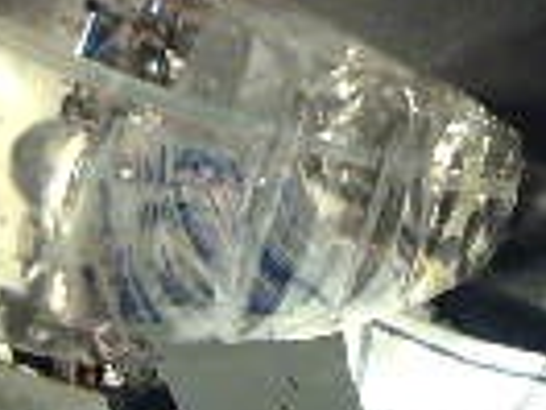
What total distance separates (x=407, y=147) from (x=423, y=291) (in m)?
0.048

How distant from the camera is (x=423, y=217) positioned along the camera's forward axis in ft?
0.211

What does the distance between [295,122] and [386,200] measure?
2.5cm

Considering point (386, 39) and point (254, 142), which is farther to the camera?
point (386, 39)

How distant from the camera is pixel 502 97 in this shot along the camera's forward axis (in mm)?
93

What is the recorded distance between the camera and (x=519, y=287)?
0.090 metres

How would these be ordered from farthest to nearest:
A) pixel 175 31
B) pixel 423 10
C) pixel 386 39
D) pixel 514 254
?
pixel 386 39 > pixel 423 10 > pixel 514 254 > pixel 175 31

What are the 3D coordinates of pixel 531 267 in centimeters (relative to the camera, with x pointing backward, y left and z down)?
(-8.6, -8.2, 3.0)

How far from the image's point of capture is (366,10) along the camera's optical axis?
162 millimetres

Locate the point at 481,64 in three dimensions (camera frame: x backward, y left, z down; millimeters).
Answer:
(-101, -87, -55)

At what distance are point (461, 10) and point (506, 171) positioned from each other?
3.57 inches

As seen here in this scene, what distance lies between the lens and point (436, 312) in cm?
11.7

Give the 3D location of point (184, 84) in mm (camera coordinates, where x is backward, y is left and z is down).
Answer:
(-37, 11, -13)

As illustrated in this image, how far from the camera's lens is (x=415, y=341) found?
0.098m

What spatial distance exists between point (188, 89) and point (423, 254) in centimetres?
6.2

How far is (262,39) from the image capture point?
0.138ft

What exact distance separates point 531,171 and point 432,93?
64mm

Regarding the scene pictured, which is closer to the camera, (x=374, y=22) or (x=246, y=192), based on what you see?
(x=246, y=192)

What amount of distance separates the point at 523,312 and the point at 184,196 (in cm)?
11.1

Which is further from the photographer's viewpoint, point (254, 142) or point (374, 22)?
point (374, 22)

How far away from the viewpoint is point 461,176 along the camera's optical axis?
6.7 centimetres

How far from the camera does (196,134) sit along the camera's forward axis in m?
0.038

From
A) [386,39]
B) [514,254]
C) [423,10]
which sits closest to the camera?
[514,254]
